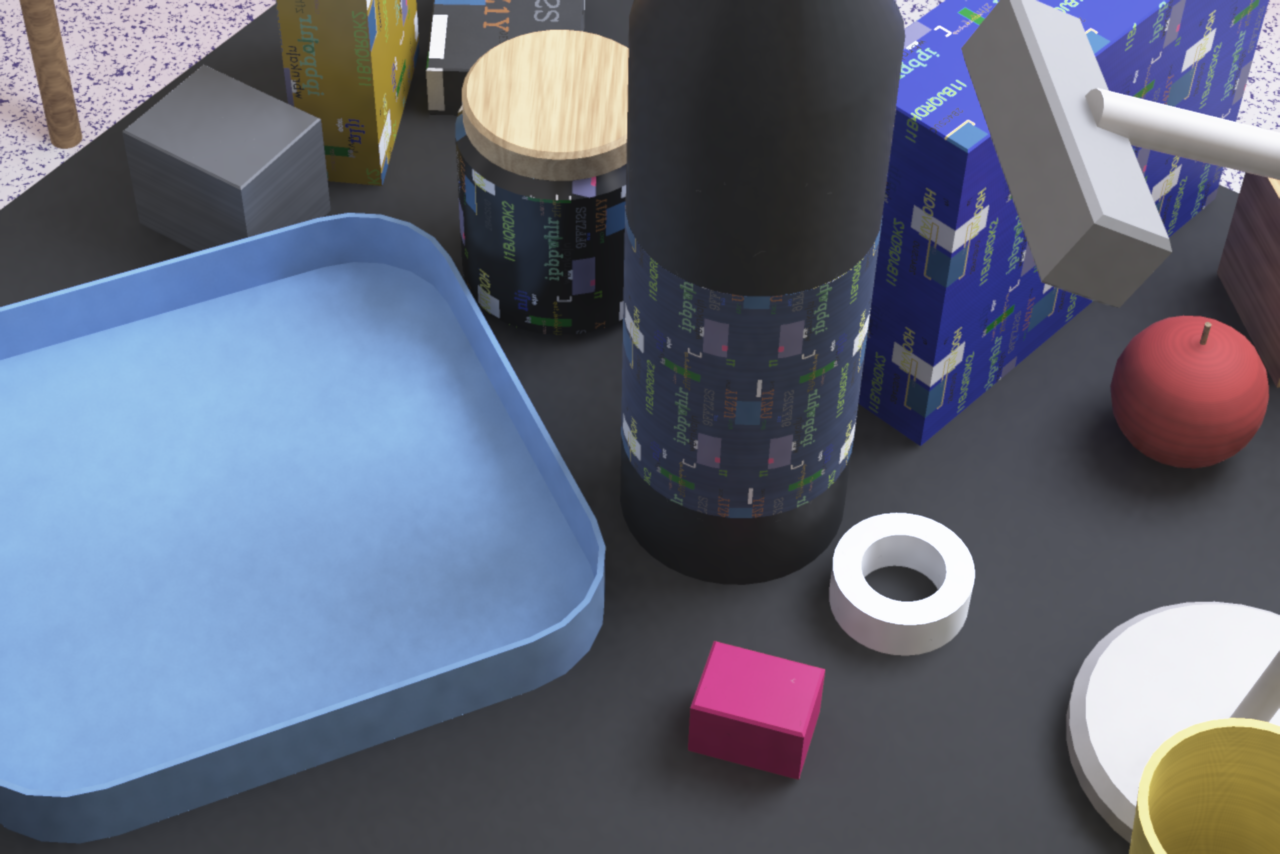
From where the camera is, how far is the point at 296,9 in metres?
0.970

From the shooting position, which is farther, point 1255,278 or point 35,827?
point 1255,278

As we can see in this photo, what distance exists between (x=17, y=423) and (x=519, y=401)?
0.659 feet

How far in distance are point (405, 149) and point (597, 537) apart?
26.2cm

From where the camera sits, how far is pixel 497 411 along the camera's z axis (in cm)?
94.9

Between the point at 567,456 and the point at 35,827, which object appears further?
the point at 567,456

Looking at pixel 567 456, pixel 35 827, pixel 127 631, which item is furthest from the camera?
pixel 567 456

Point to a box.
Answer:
(225, 163)

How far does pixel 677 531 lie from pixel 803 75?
0.222 m

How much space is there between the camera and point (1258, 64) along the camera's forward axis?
219.9 cm

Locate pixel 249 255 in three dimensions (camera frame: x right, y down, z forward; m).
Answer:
(-0.162, -0.071, 0.979)

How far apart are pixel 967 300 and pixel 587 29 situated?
0.975ft

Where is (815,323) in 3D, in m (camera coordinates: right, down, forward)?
(0.059, -0.035, 0.797)

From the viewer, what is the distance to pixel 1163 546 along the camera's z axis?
0.912 meters

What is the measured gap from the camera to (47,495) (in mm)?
915

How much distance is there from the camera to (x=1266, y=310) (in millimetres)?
968

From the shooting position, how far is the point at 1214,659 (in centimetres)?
85.5

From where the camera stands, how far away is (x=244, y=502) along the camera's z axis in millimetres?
915

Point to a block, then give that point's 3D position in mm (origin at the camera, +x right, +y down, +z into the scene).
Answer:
(755,710), at (40, 99, 824)
